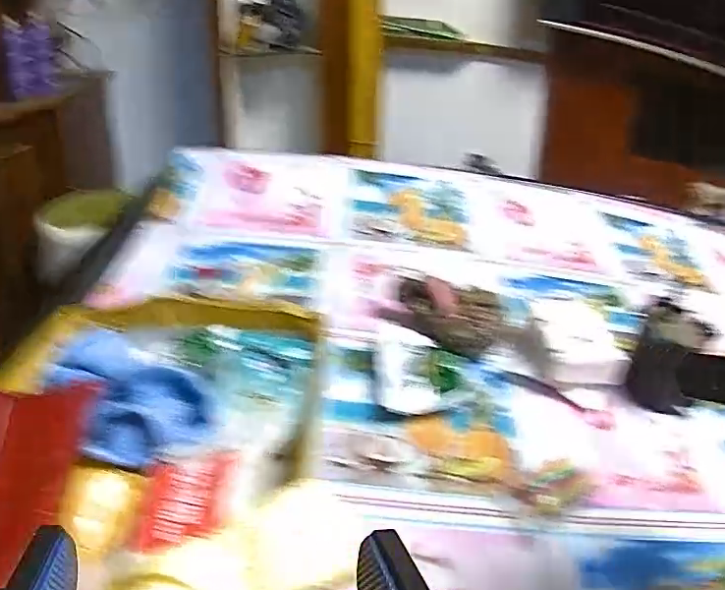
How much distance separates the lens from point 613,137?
168.3 centimetres

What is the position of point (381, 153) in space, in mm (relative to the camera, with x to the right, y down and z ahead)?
(67, -407, 1727)

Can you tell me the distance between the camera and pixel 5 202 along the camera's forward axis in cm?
126.4

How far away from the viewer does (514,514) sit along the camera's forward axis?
306 mm

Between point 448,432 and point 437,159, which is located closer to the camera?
point 448,432

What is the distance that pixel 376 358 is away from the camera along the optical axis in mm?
415

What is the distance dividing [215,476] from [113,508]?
5.2cm

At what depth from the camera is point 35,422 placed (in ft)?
0.845

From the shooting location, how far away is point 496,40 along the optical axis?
5.199ft

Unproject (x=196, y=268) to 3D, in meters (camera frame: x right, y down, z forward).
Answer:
(-0.140, -0.024, 0.504)

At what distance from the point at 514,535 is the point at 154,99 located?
168.9cm

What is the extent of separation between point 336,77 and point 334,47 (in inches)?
3.22

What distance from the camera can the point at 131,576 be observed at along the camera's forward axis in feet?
0.598

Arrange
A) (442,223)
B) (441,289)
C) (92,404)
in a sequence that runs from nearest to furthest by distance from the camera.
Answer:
(92,404) < (441,289) < (442,223)

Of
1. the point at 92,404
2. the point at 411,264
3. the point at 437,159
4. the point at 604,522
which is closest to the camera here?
the point at 92,404

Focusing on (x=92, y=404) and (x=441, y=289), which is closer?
(x=92, y=404)

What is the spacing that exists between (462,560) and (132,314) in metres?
0.257

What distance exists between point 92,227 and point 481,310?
104.1cm

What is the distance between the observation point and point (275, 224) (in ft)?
1.885

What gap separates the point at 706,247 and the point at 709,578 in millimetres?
501

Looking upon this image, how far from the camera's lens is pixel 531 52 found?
5.225ft

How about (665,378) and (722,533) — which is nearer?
(722,533)

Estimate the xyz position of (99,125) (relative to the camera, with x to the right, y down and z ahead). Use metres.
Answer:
(-0.729, -0.518, 1.597)
